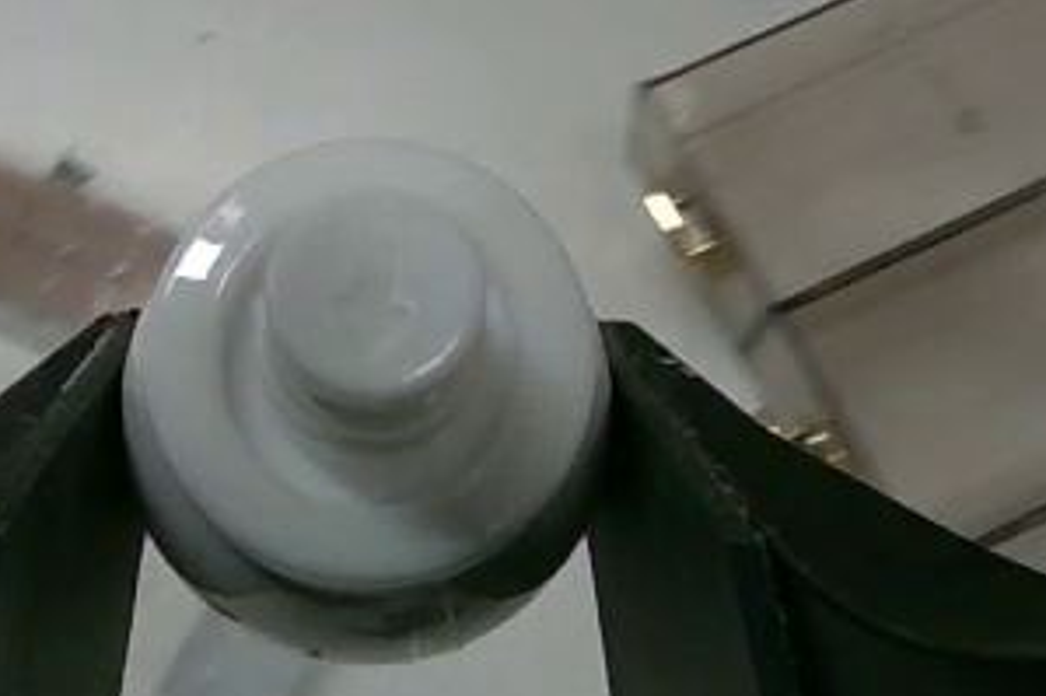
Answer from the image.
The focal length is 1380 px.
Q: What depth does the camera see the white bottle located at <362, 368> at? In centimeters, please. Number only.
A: 10.2
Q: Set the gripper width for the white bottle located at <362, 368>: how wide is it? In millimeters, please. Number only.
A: 42
